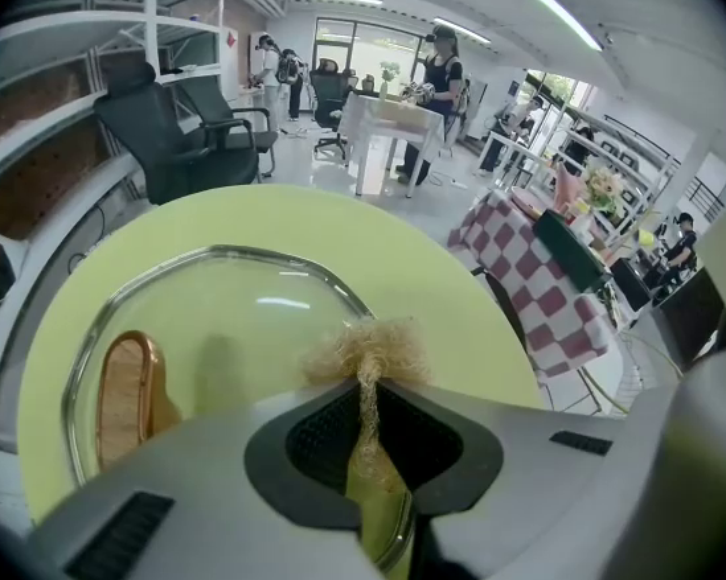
the spot at [472, 131] depth	4161 mm
the spot at [415, 317] or the spot at [548, 307] farther away	The spot at [548, 307]
viewer distance to the spot at [269, 337]	146 mm
depth reading for the spot at [466, 308]	196 mm
distance from the spot at [269, 337] to the spot at [292, 106]	5556 mm
